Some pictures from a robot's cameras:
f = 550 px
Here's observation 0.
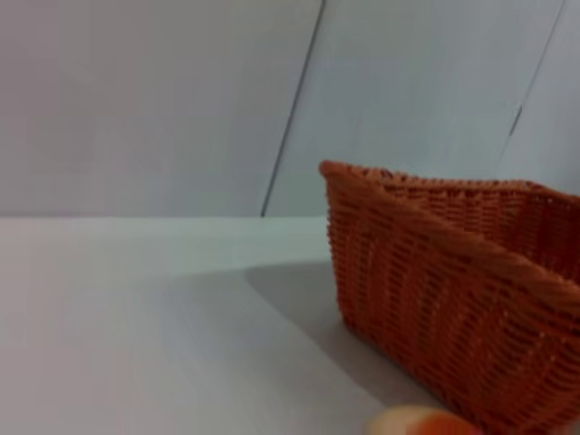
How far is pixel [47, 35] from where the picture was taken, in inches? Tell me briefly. Roughly 12.4 inches.
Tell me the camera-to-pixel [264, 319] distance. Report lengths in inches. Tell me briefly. Pixel [264, 319] sits about 12.8 inches away.
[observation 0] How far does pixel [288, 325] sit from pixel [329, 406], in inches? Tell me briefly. Just about 2.7 inches.
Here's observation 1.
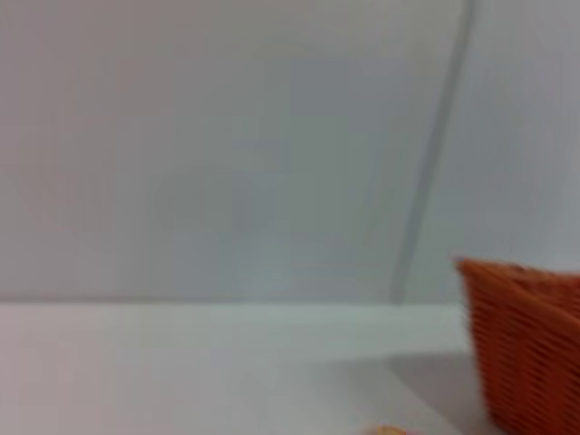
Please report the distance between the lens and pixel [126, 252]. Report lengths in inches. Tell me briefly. I'd estimate 14.3 inches.
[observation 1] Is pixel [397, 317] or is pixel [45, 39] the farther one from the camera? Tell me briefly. It's pixel [397, 317].
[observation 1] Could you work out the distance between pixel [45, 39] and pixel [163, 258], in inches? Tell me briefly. Close to 5.9 inches.
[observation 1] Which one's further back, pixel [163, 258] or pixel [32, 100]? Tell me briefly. Pixel [163, 258] is further away.
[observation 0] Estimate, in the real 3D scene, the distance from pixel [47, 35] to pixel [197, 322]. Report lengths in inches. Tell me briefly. It's about 7.2 inches.
